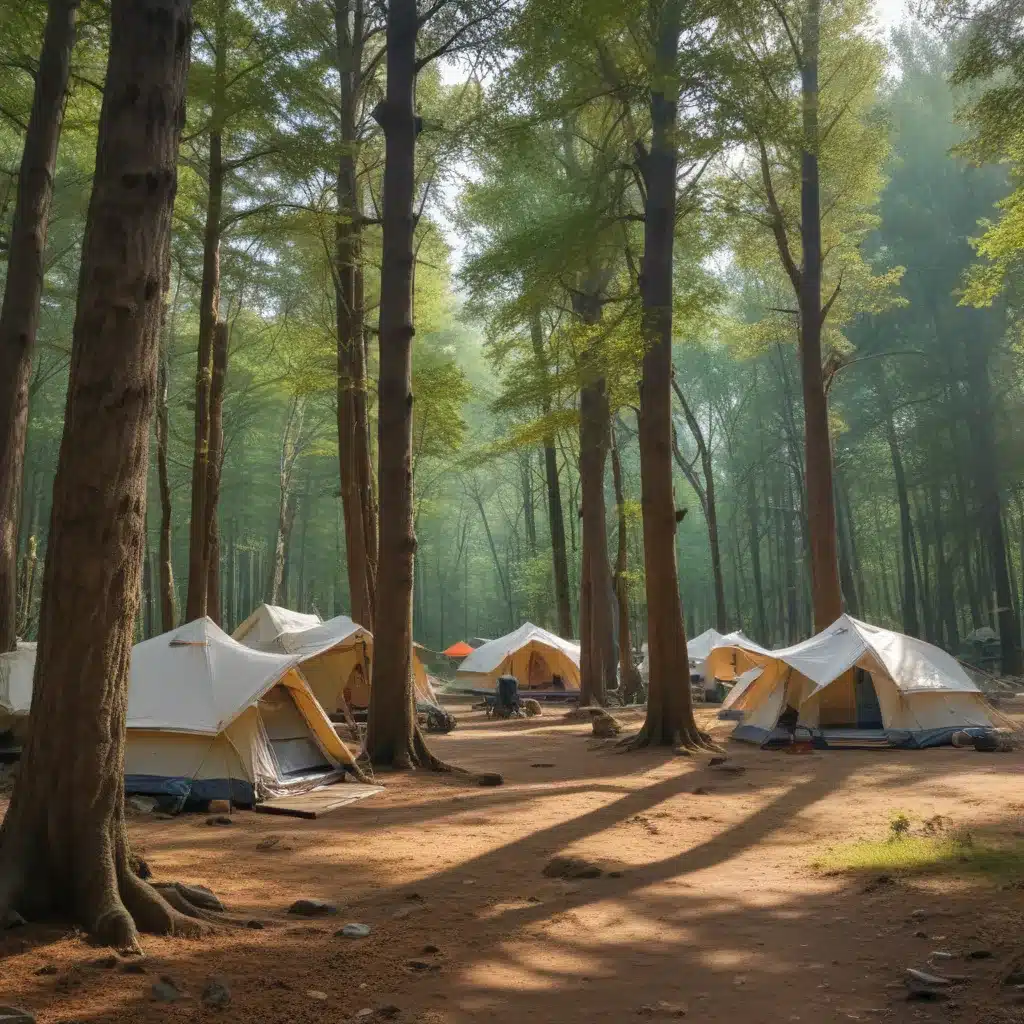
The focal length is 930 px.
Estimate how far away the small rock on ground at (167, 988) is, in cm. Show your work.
Edges: (150, 993), (181, 993)
Actual size: about 10.4 cm
Apparent size = 181 - 150 = 31 px
Distance = focal length * actual size / apparent size = 930 * 10.4 / 31 = 312.0 cm
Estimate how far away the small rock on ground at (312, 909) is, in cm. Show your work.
Edges: (288, 906), (336, 911)
Actual size: about 23.3 cm
Apparent size = sqrt((336 - 288)^2 + (911 - 906)^2) = 48 px
Distance = focal length * actual size / apparent size = 930 * 23.3 / 48 = 451.4 cm
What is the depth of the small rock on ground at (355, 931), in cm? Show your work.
Edges: (336, 932), (370, 932)
Actual size: about 15.3 cm
Apparent size = 370 - 336 = 34 px
Distance = focal length * actual size / apparent size = 930 * 15.3 / 34 = 418.5 cm
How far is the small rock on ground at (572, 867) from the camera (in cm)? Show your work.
Edges: (544, 867), (602, 871)
Actual size: about 34.0 cm
Apparent size = sqrt((602 - 544)^2 + (871 - 867)^2) = 58 px
Distance = focal length * actual size / apparent size = 930 * 34.0 / 58 = 545.2 cm
